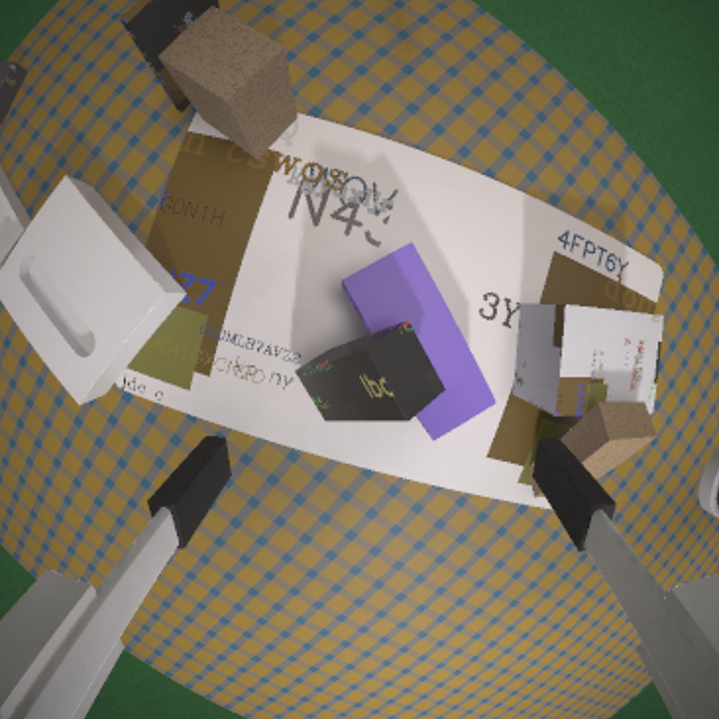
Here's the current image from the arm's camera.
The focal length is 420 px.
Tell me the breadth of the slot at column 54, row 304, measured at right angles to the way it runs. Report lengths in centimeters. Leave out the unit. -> 2.1
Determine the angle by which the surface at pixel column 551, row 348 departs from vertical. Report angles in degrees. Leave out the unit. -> 0
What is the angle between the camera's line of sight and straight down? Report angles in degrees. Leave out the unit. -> 8
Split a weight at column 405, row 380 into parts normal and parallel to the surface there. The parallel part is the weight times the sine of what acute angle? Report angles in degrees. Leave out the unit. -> 29
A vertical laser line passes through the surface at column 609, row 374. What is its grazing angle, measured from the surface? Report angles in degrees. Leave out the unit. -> 90
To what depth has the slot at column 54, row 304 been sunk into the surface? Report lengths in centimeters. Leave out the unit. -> 1.3
